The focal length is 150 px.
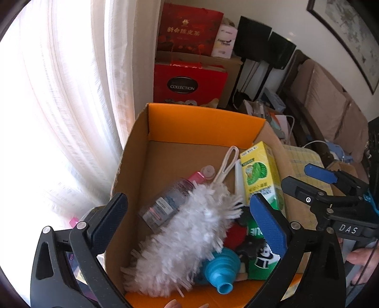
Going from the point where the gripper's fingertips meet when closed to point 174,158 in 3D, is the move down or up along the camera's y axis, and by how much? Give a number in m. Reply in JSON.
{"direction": "up", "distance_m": 0.024}

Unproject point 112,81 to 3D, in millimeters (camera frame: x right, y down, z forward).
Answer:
(-118, -110, 185)

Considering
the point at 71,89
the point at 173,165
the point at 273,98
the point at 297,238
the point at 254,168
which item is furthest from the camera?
the point at 273,98

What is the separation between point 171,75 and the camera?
475mm

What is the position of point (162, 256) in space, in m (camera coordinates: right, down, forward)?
(-0.029, 0.116, 0.131)

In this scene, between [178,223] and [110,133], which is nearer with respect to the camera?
[178,223]

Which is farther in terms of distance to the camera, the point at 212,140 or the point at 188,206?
the point at 212,140

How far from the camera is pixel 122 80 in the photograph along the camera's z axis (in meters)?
0.19

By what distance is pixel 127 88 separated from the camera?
20.9cm

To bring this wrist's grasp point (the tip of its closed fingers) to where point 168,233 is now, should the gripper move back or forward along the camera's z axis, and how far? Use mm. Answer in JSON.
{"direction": "forward", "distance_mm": 20}

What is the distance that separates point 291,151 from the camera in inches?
14.53

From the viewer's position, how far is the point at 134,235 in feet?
0.62

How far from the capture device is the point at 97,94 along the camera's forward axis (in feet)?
0.68

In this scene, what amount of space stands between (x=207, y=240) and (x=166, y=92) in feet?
1.72

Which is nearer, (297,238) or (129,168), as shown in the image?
(297,238)

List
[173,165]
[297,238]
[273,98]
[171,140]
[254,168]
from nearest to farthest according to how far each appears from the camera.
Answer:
1. [297,238]
2. [254,168]
3. [173,165]
4. [171,140]
5. [273,98]

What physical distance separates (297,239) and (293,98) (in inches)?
41.20

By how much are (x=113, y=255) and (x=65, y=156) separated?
255 millimetres

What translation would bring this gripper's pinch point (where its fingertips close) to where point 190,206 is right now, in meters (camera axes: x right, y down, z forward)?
(0.003, 0.032, 0.041)

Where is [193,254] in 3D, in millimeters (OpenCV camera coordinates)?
(6, 117, 138)

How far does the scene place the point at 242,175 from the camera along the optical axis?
25.9 centimetres

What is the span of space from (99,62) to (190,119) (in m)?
0.19

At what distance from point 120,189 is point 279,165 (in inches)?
10.39

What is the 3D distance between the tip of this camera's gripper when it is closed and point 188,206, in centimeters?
5.3

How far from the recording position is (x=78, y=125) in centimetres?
21.4

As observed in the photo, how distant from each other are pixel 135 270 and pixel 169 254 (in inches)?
1.84

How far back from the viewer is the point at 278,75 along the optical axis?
87.1 centimetres
